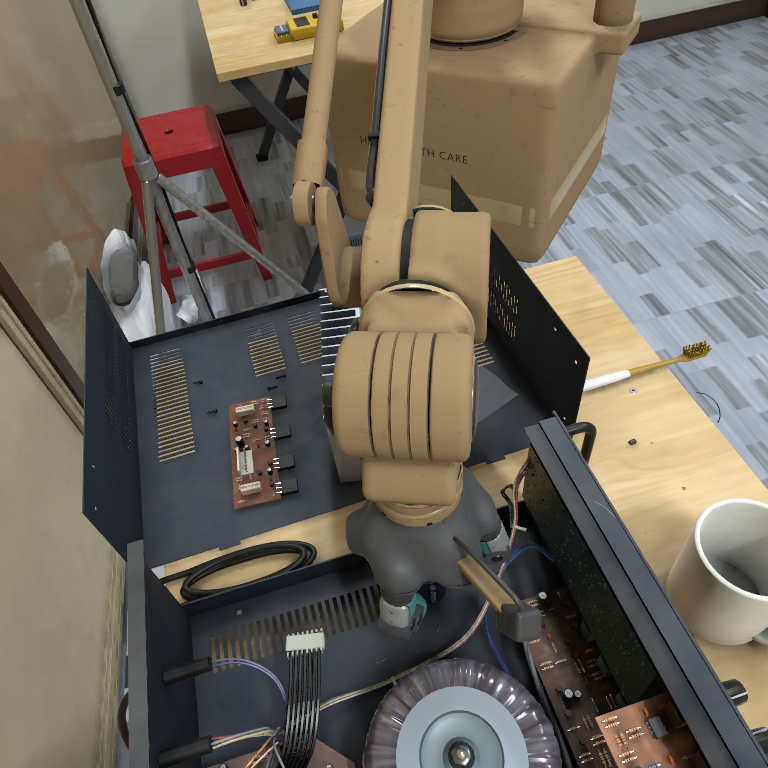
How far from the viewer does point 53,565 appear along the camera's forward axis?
109.3cm

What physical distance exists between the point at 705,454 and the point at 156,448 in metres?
0.56

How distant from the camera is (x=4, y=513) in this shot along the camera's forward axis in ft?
3.21

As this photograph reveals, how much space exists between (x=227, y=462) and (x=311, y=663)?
0.26 metres

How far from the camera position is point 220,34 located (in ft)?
4.83

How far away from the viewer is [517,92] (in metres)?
0.79

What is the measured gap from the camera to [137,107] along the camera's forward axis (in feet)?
8.26

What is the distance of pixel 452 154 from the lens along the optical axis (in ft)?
2.97

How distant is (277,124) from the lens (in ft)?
4.90

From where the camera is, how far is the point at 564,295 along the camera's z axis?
78.0 centimetres

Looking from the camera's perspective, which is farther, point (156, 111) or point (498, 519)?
point (156, 111)

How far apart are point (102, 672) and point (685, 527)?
1089 mm

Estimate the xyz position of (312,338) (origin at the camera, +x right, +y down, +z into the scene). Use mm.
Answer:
(-87, -55, 767)

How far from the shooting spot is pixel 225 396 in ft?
2.35

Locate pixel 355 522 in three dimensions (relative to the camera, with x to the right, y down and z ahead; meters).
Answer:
(-0.020, 0.096, 0.439)

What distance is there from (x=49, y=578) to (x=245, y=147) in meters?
2.01

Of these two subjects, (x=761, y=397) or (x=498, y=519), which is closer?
(x=498, y=519)

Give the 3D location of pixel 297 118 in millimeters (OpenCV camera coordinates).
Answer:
(-373, -1144, 2714)

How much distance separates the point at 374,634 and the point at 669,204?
1992mm

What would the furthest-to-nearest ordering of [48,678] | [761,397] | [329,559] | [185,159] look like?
[185,159]
[761,397]
[48,678]
[329,559]

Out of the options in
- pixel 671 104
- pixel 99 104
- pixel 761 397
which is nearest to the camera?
pixel 761 397

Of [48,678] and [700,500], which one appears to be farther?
[48,678]

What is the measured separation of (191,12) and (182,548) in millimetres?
2376
